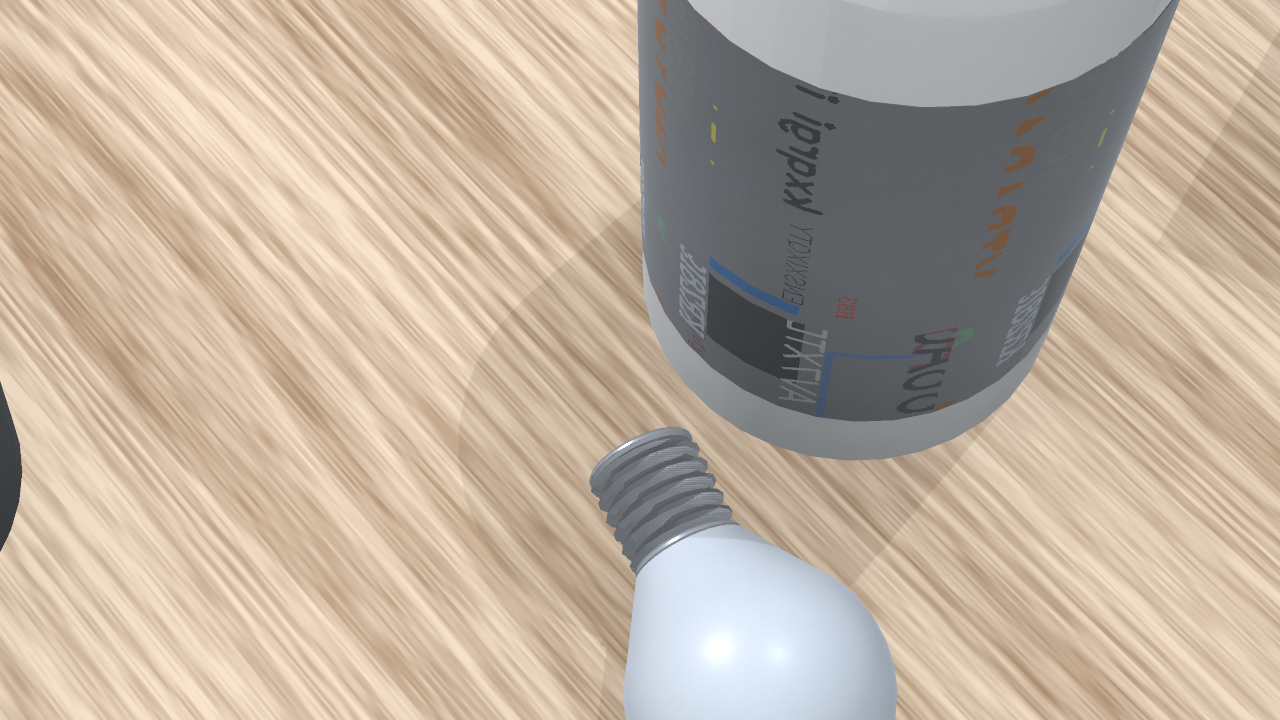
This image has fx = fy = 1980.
Question: What's the distance from my viewpoint to the bulb at pixel x=729, y=604?
Answer: 25.9 cm

Question: Distance, the bulb at pixel x=729, y=604 to point x=1069, y=252?
Answer: 6.7 cm

Question: Which is further off, point x=640, y=274 or point x=801, y=706?
Answer: point x=640, y=274

Question: How far is point x=352, y=190 from point x=732, y=643?
Answer: 11.4 cm

Question: Which is the far one, point x=1062, y=22 or point x=732, y=643?
Answer: point x=732, y=643

Question: I'd like to know the distance between point x=1062, y=22 and point x=640, y=274.
Answer: 12.5 cm

Question: Find out if point x=245, y=527 is farther than 70 cm from the camera
(Y/N)
Answer: N

Question: Looking at this photo, what's the depth of point x=1069, y=252?
Answer: 27.1 cm

